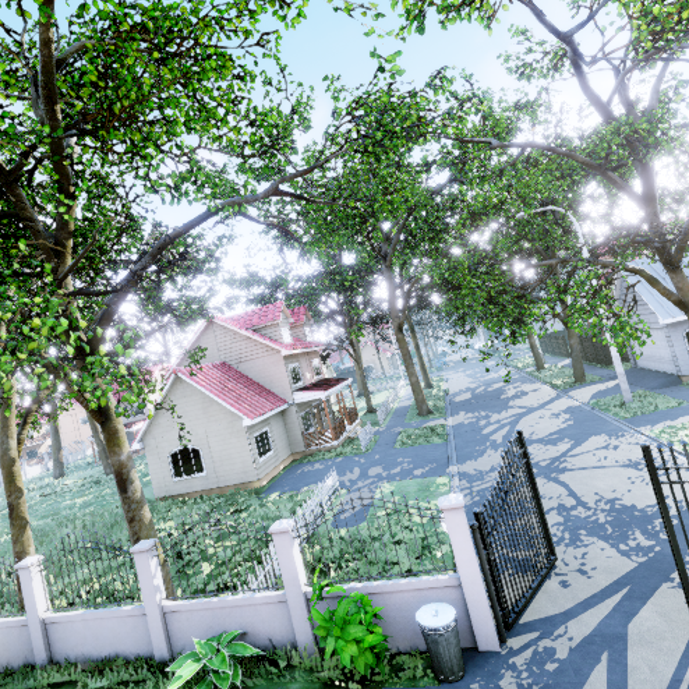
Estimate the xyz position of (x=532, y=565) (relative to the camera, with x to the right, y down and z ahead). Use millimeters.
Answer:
(3744, 4470, 9533)

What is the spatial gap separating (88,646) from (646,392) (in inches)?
977

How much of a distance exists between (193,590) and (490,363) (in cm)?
5180

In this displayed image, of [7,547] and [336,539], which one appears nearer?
[336,539]

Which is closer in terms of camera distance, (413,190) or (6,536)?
(413,190)

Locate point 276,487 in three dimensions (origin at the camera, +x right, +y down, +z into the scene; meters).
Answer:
(-3.25, 6.66, 20.85)

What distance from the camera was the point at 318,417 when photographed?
100 feet

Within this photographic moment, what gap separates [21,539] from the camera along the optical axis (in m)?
12.5

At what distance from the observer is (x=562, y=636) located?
805 centimetres

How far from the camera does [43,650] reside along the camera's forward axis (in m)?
9.99

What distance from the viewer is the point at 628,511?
1196 cm

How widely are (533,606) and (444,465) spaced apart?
1036 cm

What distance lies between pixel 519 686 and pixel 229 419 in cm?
1697

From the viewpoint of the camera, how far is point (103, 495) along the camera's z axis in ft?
94.8

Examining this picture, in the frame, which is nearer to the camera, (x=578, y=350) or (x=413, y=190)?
(x=413, y=190)

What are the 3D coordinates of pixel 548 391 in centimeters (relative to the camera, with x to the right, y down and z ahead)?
(1322, 303, 3057)

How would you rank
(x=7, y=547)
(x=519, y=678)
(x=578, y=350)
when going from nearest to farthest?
(x=519, y=678) < (x=7, y=547) < (x=578, y=350)

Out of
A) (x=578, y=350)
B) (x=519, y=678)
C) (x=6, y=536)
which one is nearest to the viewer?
(x=519, y=678)

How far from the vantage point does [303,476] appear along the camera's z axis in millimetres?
21880

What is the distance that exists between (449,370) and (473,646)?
182 feet

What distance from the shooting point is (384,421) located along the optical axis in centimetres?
3265

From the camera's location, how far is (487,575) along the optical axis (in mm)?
8177

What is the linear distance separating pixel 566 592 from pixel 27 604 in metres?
11.8
